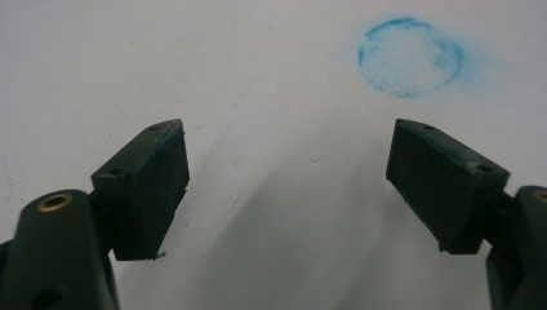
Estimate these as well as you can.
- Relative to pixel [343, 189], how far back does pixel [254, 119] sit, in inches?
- 1.0 inches.
